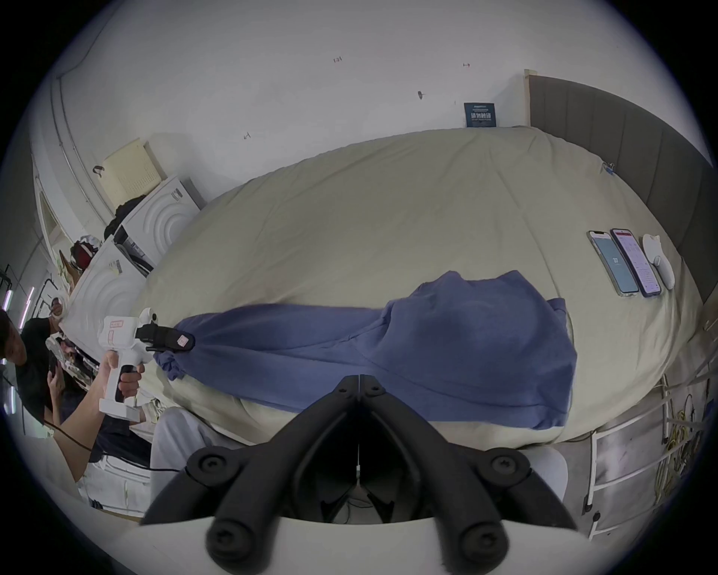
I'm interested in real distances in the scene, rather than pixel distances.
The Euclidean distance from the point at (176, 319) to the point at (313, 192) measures 52.2 cm.
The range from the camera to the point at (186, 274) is 54.6 cm.
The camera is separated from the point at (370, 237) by 37.5 cm.
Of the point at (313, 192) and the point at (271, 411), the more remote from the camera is the point at (313, 192).
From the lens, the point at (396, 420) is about 6.6 cm away.
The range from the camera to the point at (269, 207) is 62.3 cm.
